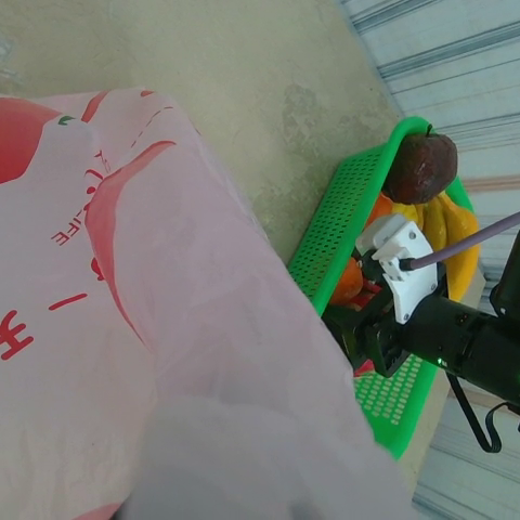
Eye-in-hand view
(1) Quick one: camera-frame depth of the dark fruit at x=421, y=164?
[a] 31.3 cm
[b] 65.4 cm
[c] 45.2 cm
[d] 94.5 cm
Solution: c
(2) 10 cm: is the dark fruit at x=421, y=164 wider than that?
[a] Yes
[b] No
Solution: b
